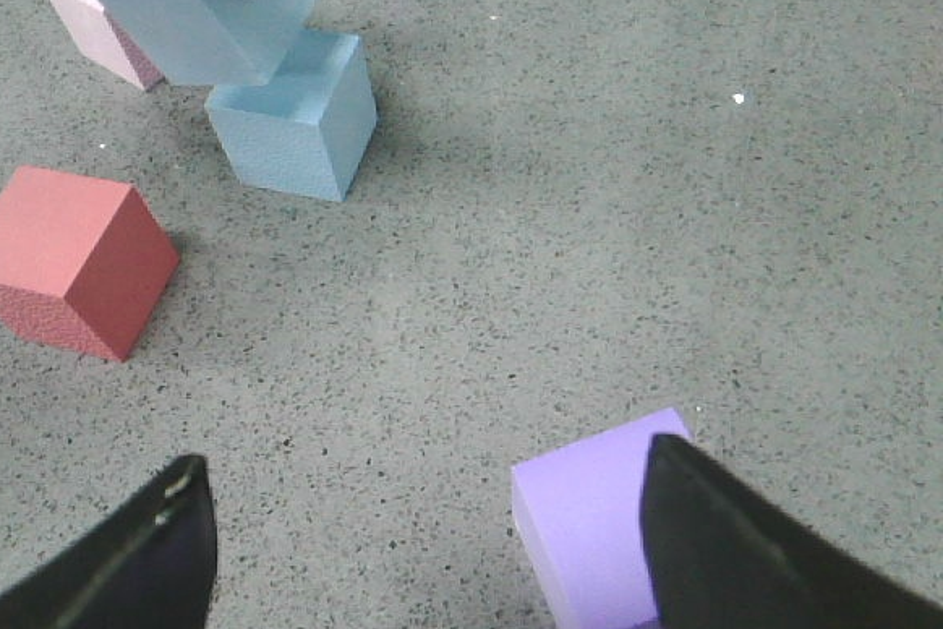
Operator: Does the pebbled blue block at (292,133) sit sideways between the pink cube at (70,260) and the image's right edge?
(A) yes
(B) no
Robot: A
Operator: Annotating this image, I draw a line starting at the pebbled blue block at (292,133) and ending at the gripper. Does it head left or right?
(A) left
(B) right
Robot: B
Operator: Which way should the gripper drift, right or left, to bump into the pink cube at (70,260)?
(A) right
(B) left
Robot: B
